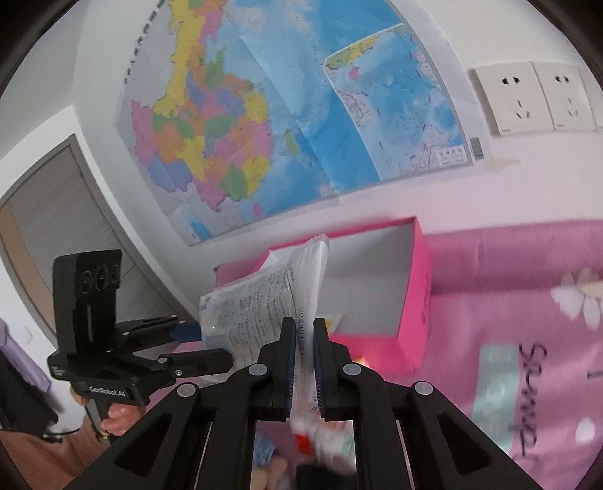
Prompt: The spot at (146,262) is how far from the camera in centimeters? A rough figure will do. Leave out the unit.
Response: 128

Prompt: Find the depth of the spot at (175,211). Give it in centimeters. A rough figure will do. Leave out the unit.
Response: 70

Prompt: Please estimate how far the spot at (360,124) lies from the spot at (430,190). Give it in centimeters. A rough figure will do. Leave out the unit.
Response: 13

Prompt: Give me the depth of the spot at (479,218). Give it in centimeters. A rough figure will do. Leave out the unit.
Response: 25

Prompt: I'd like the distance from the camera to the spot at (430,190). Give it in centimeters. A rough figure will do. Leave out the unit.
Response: 27

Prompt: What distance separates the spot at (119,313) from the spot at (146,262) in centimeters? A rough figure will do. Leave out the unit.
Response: 39

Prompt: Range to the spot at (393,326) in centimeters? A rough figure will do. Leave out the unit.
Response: 27

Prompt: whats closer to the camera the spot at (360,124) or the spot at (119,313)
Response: spot at (360,124)

